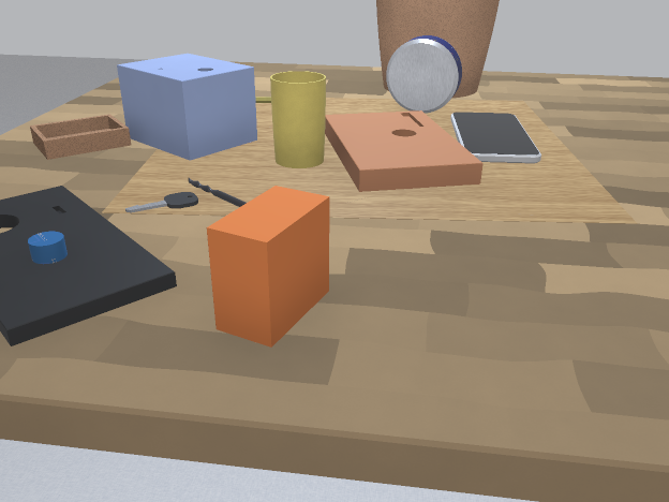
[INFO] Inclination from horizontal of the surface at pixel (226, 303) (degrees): 90
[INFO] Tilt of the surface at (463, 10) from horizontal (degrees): 85
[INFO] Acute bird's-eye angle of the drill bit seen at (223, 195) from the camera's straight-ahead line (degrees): 46
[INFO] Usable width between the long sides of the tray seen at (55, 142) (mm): 52
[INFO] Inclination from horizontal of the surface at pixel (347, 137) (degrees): 1
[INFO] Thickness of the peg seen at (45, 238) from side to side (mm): 21
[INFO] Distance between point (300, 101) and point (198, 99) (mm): 102
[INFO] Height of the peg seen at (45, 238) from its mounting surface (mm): 13
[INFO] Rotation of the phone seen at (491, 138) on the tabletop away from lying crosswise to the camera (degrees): 86
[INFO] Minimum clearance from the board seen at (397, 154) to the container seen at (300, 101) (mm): 15
